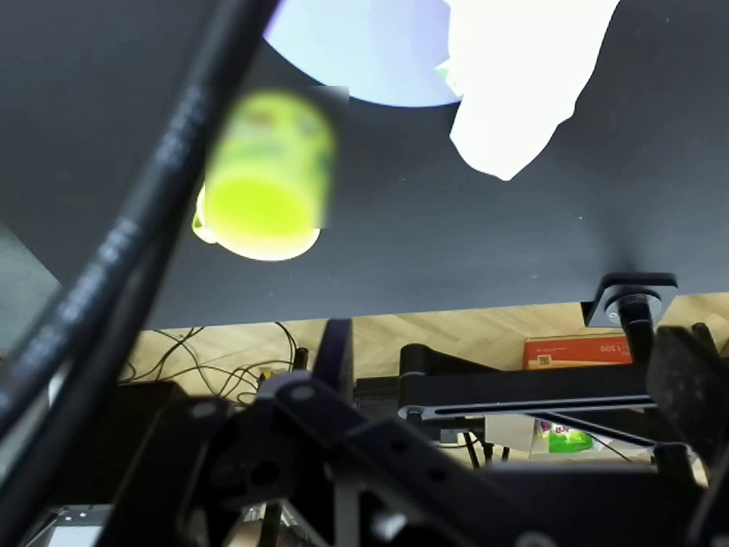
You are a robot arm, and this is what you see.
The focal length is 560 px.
**Tell me how far into the scene the spot at pixel 397,126 sits, measured from the camera. Report lengths in m.**
About 0.44 m

**How far away from the viewer does the spot at pixel 180,380 sit in m?**
About 2.35 m

**I'd like the distance from the camera to the spot at pixel 381,390. Report lengths in m.**
About 2.18 m

**Please tell me the depth of the spot at pixel 198,383 as seen from the camera. Report lengths in m.**
About 2.36 m

**is the camera less than 1.4 m away from the spot at pixel 490,344**
No

**the spot at pixel 339,247 vs the spot at pixel 44,281, which is further away**
The spot at pixel 44,281

